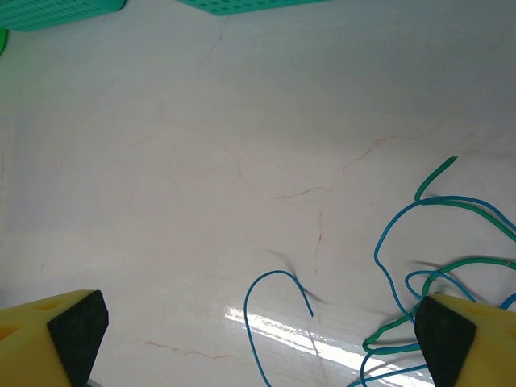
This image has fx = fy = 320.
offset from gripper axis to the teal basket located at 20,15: 260 millimetres left; 91 millimetres up
